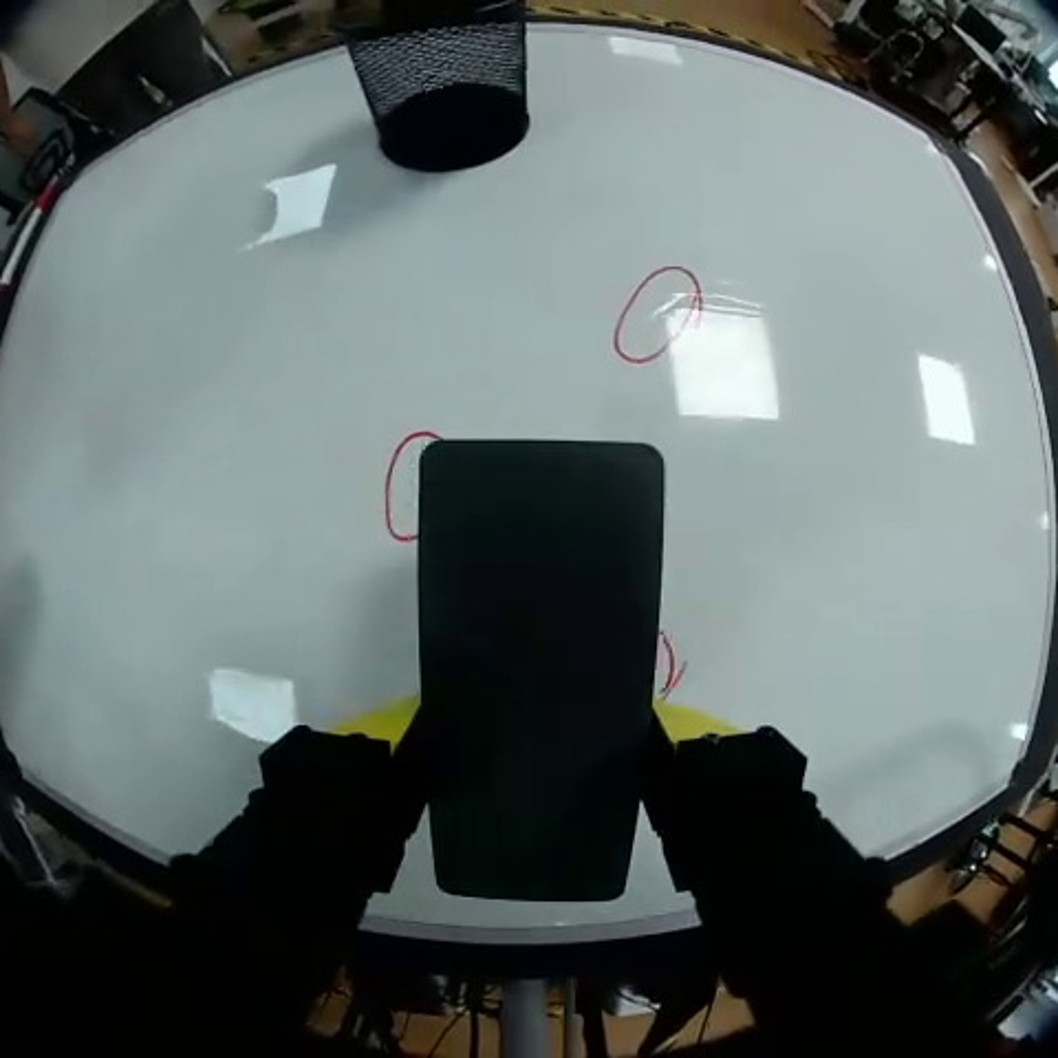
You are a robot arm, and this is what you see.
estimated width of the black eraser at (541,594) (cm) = 4.6
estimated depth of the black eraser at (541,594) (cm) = 8.6
